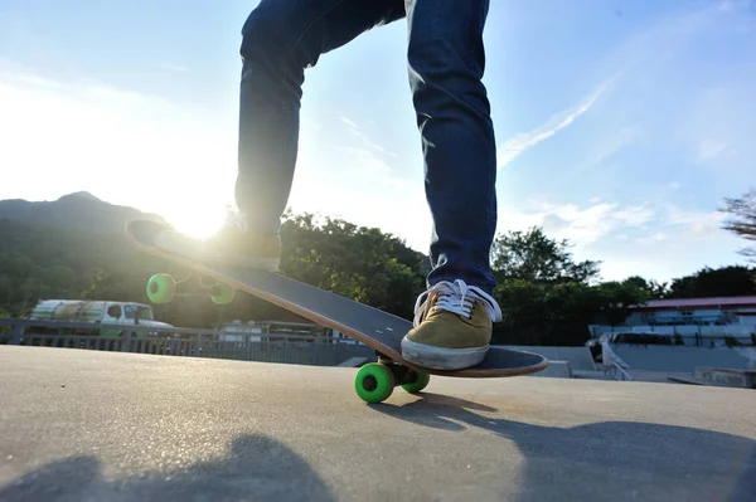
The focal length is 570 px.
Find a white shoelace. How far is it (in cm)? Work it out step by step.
Location: (456, 301)
Endpoints: (415, 302), (498, 303)
Size in the image = √((498 - 415)² + (303 - 302)²) = 83 px
Physical size ≈ 11.3 cm
Depth = focal length · physical size / size in the image = 570 · 11.3 / 83 = 77.6 cm
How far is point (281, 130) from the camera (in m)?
1.093
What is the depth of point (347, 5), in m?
1.059
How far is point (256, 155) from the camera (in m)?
1.073
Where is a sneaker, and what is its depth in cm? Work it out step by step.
Location: (451, 327)
Endpoints: (412, 362), (486, 293)
Size in the image = √((486 - 412)² + (362 - 293)²) = 101 px
Physical size ≈ 13.5 cm
Depth = focal length · physical size / size in the image = 570 · 13.5 / 101 = 76.2 cm
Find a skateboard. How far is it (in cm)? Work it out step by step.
Location: (323, 315)
Endpoints: (126, 232), (534, 371)
Size in the image = √((534 - 126)² + (371 - 232)²) = 431 px
Physical size ≈ 74.6 cm
Depth = focal length · physical size / size in the image = 570 · 74.6 / 431 = 98.7 cm
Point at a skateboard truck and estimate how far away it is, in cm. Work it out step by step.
Location: (387, 379)
Endpoints: (354, 383), (430, 375)
Size in the image = √((430 - 354)² + (383 - 375)²) = 76 px
Physical size ≈ 11.2 cm
Depth = focal length · physical size / size in the image = 570 · 11.2 / 76 = 84.0 cm
